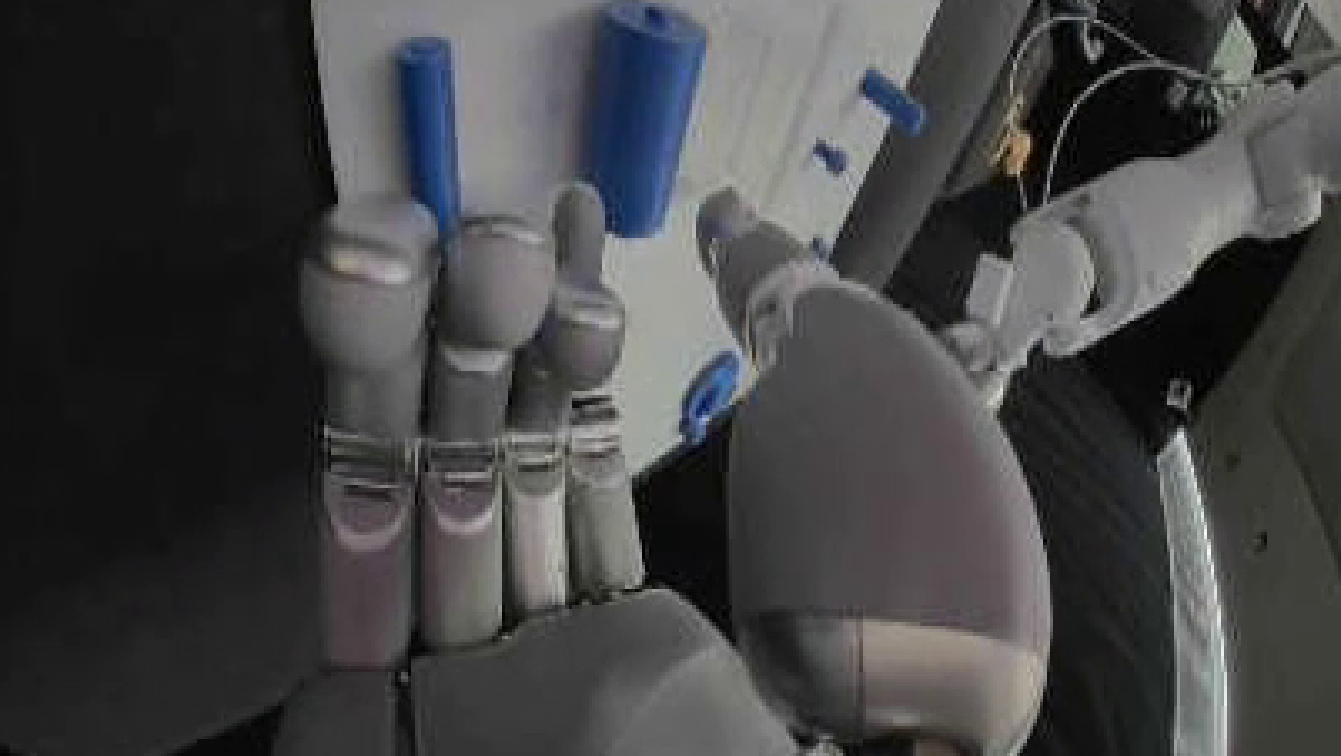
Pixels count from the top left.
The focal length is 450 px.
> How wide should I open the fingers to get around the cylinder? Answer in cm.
3.2
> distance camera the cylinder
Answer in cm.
12.8
